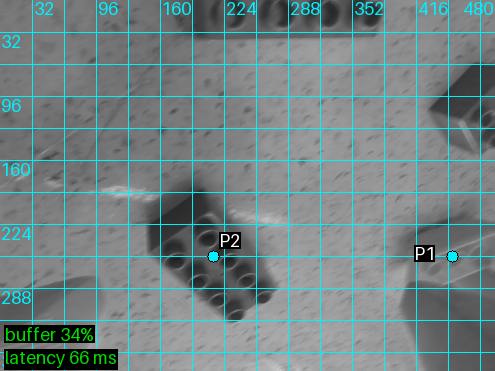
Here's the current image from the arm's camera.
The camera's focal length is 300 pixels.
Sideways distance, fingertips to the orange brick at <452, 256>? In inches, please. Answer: 4.9in to the right.
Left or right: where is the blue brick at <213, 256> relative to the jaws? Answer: Left.
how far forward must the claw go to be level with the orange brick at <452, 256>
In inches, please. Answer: Roughly 3.1in.
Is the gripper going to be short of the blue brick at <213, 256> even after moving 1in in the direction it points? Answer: Yep.
